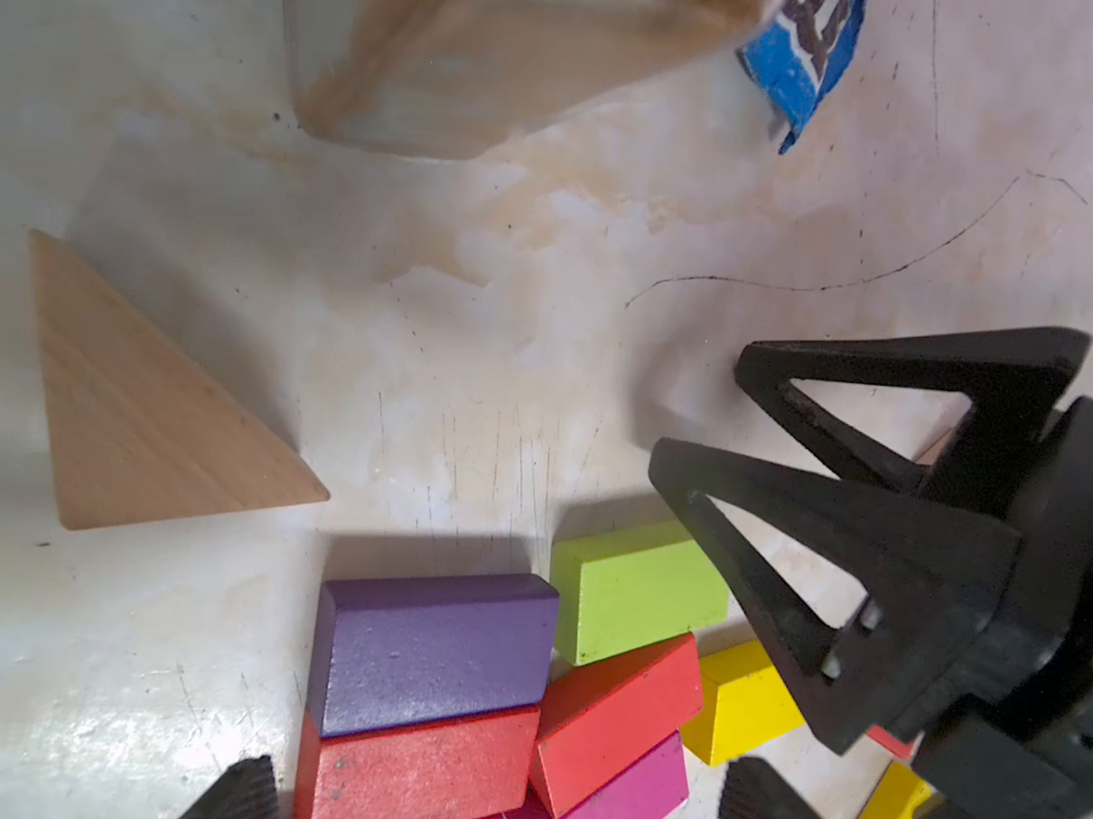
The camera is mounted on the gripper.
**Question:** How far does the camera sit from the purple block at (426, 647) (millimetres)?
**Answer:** Around 145 mm.

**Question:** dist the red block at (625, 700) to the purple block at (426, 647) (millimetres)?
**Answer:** Close to 72 mm.

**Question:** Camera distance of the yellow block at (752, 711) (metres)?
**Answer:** That's 0.213 m.

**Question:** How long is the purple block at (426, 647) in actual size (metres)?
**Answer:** I'd put the purple block at (426, 647) at 0.062 m.

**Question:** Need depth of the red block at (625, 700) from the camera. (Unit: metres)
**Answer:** I'd estimate 0.181 m.

